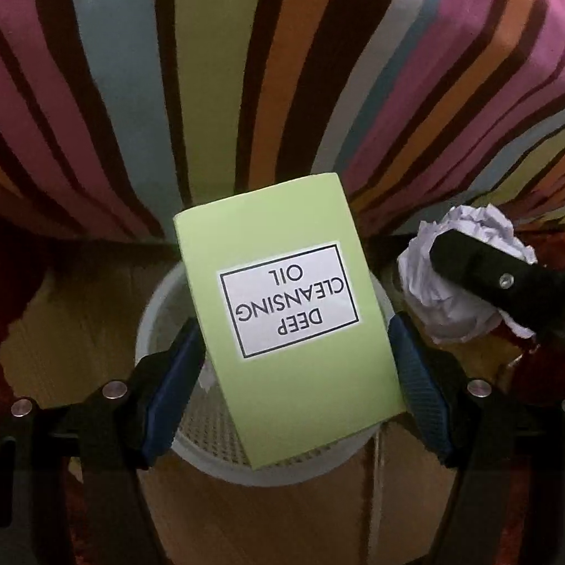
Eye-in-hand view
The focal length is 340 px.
The width across the light green box works out to 2.0 in.
Looking through the camera, the striped multicolour cover is about 4.1 in away.
